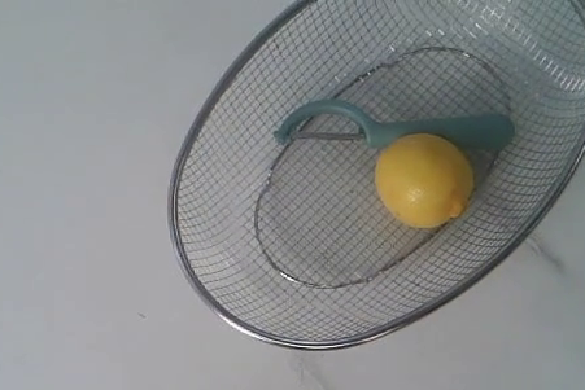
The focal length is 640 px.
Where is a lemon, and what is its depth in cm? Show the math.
Position in the image: (423, 174)
Edge pixels: (402, 138), (447, 221)
Size in pixels = √((447 - 402)² + (221 - 138)²) = 94 px
Physical size ≈ 6.1 cm
Distance from the camera = focal length × physical size / size in pixels = 640 × 6.1 / 94 = 41.5 cm
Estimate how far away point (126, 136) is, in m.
0.516
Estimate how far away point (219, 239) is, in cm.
48.1
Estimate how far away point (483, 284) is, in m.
0.442
